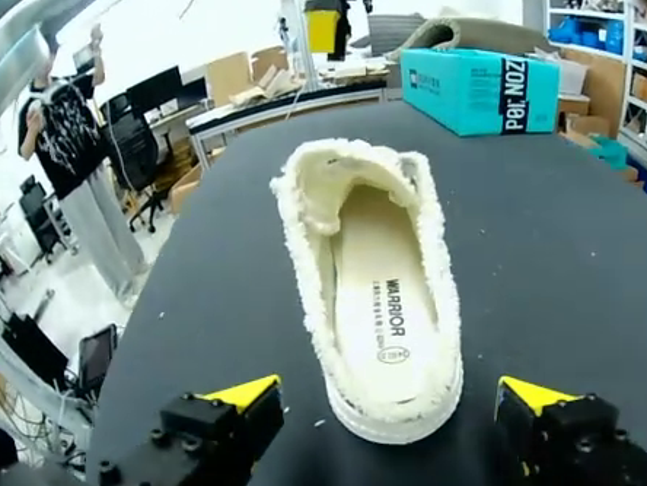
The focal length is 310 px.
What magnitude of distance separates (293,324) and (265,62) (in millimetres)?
1822

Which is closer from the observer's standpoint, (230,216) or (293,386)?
(293,386)

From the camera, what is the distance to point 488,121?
1.455ft

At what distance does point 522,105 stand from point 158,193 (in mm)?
2765

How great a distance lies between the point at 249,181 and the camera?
0.464 m

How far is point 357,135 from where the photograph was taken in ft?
1.798

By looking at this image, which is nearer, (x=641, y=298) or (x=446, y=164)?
(x=641, y=298)

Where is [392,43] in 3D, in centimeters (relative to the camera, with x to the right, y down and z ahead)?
(57.4, -200.3, 252.2)

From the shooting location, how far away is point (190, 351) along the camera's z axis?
219 mm

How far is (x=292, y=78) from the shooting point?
146.8 centimetres

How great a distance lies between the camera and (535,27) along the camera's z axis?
90.06 inches

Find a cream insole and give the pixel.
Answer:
(373, 308)

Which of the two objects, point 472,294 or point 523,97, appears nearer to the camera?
point 472,294

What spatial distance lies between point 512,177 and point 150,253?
7.338 feet

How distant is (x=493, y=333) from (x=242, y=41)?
3.398 m

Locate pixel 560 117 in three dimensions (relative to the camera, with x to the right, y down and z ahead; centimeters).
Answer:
(145.1, -85.8, 140.1)

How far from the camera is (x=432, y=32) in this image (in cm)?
153.1

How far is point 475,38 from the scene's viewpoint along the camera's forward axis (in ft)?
4.596
